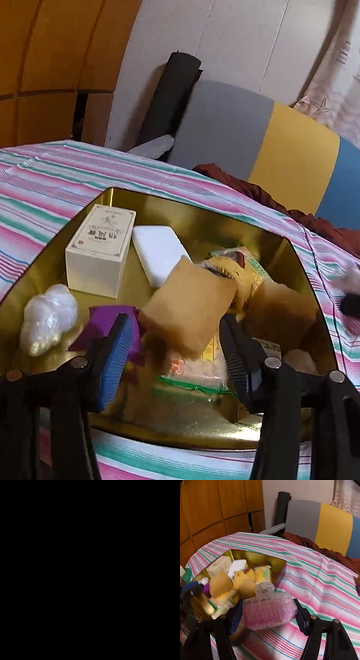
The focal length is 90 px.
(1) What distance separates the point at [220, 553] from the camera?
Solution: 17.1 inches
(2) What distance separates the striped cloth at [316, 568] from the camera?
Solution: 11.5 inches
(3) What distance separates the gold tin tray at [254, 557] from the camera?
Solution: 12.5 inches
(4) What distance separates the point at [298, 520] from the camera?
Solution: 30.8 inches
(5) What distance separates the point at [285, 514] from the camera?
Solution: 35.2 inches
(6) What distance separates the point at [286, 538] from the camera?
Solution: 19.6 inches
